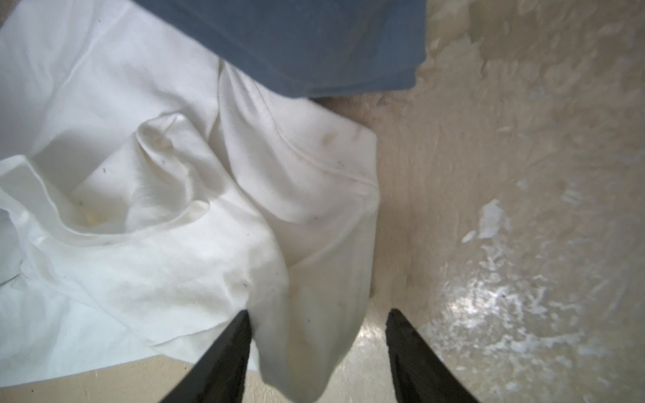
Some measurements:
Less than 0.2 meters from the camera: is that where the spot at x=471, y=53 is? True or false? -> True.
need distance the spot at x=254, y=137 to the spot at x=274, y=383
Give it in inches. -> 4.2 inches.
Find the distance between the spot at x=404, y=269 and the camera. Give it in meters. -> 0.111 meters.
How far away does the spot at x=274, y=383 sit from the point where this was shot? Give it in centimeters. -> 9.0 centimeters.
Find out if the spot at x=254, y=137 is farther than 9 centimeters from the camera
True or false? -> True.
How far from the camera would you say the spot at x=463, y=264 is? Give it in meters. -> 0.104 meters.
